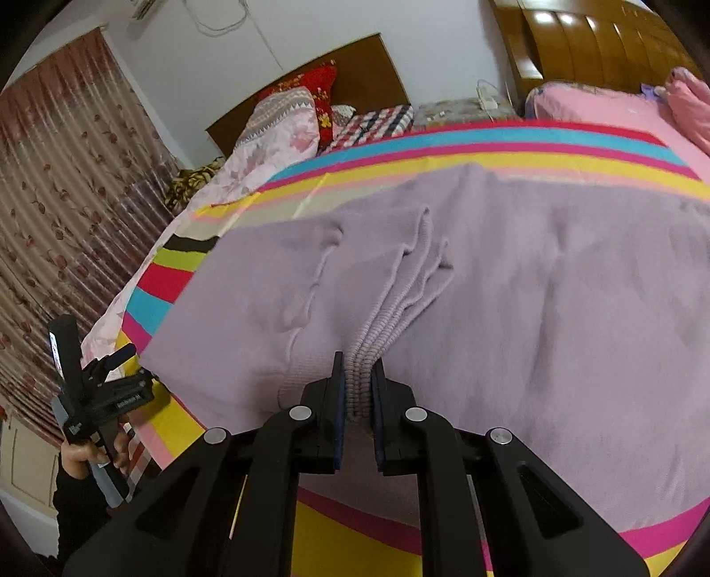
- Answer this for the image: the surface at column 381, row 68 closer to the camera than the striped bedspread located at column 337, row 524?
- Nope.
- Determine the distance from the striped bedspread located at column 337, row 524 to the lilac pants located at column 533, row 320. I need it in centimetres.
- 15.3 centimetres.
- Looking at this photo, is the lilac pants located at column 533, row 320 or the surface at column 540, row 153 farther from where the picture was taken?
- The surface at column 540, row 153.
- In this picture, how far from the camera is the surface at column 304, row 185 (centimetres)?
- 42.4 centimetres.
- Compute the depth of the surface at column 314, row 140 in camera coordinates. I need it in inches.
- 40.5 inches.
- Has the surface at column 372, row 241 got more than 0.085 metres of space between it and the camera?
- Yep.
